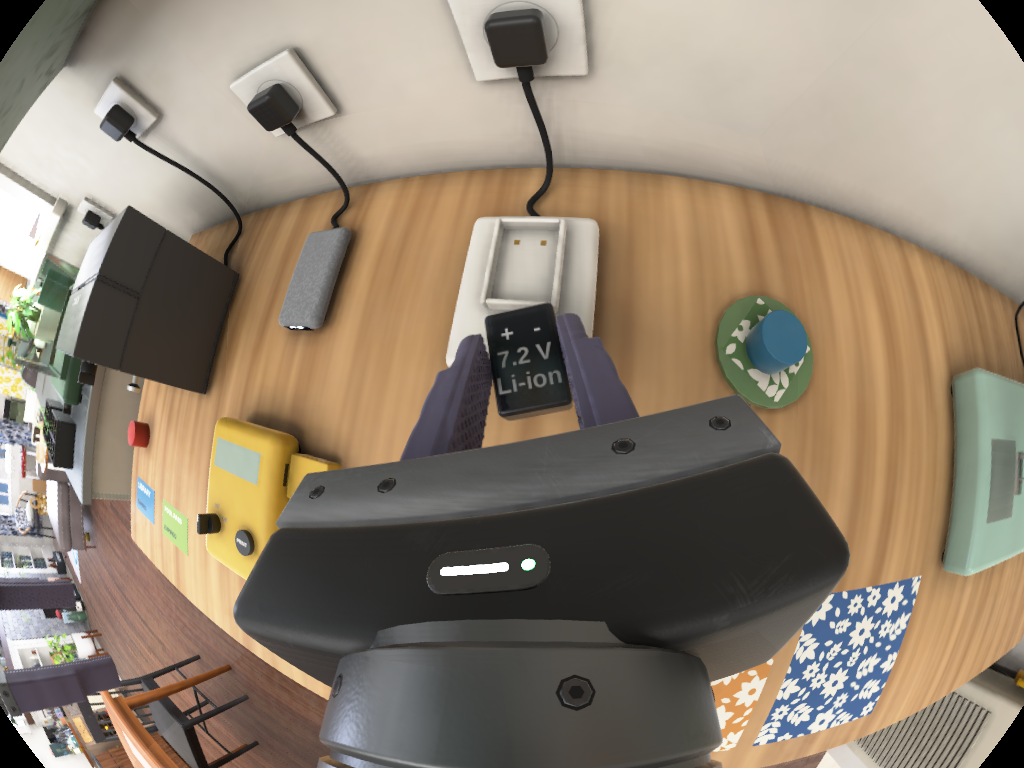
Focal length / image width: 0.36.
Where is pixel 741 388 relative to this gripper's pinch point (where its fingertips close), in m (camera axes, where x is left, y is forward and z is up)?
(-0.159, 0.041, -0.023)

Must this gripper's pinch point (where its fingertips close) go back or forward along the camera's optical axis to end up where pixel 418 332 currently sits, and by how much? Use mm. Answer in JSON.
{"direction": "forward", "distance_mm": 107}

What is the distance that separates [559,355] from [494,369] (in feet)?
0.110

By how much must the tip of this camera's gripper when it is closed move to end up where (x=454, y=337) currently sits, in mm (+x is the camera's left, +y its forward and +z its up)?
(46, 67, 13)

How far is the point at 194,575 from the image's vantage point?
0.965ft

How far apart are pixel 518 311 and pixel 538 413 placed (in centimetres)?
5.4

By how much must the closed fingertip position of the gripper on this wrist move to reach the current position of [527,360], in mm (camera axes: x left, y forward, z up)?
(-2, -2, -8)

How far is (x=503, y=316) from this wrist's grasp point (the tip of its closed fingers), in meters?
0.020

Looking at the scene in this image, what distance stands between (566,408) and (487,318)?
0.207 ft

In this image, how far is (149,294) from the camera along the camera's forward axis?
9.43 inches

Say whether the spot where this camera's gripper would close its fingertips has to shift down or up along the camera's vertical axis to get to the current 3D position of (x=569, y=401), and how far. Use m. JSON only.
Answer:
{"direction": "down", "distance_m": 0.028}

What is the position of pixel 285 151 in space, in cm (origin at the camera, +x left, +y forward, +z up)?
(25.0, 29.0, 25.6)

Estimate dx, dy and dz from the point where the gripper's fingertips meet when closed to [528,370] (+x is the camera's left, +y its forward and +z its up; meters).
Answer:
(-0.002, -0.003, -0.013)

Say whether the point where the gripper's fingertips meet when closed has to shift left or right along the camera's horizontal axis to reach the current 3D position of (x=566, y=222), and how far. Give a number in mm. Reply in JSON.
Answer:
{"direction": "right", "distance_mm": 35}

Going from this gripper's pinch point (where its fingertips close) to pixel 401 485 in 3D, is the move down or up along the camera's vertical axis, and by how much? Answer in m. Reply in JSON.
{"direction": "down", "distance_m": 0.041}

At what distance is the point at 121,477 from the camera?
375 millimetres

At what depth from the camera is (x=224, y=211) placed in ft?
1.288

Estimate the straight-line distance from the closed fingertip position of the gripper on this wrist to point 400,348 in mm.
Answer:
146

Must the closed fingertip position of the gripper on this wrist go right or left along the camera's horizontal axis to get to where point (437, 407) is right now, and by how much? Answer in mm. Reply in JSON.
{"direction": "left", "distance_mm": 31}

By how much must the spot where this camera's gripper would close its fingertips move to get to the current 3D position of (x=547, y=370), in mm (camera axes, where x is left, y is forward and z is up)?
(-12, -5, -13)
